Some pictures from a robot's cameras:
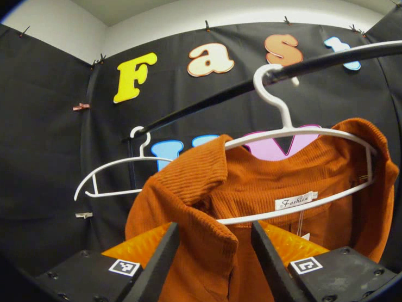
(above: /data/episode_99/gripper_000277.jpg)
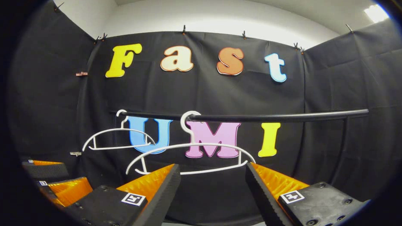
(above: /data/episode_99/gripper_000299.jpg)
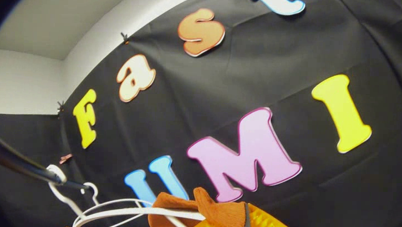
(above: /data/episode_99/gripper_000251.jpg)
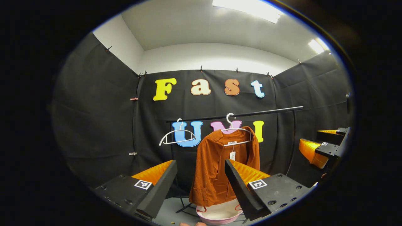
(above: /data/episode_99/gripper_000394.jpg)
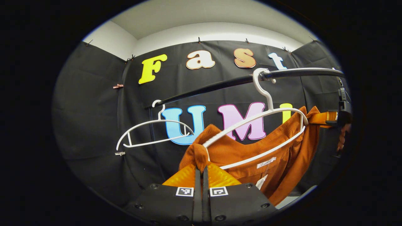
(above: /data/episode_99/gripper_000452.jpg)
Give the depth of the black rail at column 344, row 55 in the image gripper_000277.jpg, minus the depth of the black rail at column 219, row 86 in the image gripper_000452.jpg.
-4.3 in
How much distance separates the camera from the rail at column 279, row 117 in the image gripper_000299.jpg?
Approximately 8.6 in
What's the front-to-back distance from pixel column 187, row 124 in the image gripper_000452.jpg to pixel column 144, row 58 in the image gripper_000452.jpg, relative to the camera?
Approximately 5.4 in
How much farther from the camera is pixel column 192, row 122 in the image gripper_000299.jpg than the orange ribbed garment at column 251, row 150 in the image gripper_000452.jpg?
25.2 in
